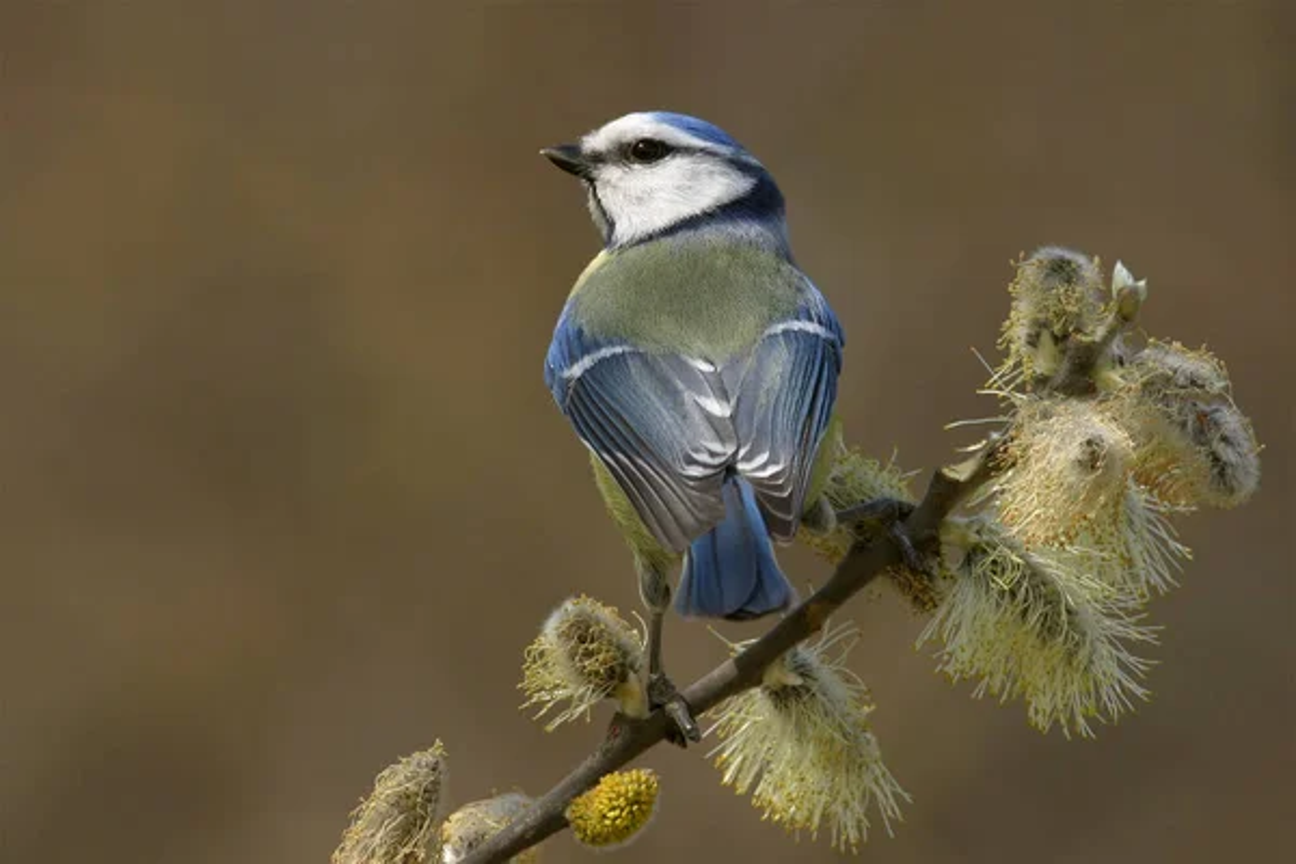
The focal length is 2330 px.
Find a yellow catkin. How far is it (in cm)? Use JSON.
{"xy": [1037, 629], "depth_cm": 30.8}
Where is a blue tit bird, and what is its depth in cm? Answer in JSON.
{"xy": [694, 368], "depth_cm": 34.2}
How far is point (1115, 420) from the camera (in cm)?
29.1
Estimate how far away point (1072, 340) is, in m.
0.295
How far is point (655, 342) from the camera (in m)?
0.353
